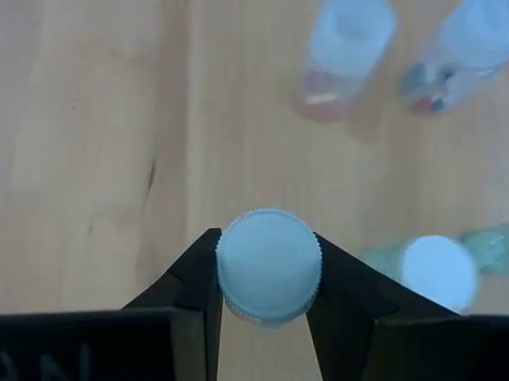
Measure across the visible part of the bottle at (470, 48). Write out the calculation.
True size ≈ 3.3 cm
Edges: (446, 19), (492, 73)
Size in the image = √((492 - 446)² + (73 - 19)²) = 71 px
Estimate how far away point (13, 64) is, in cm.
26.0
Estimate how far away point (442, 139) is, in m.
0.198
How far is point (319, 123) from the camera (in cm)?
20.1
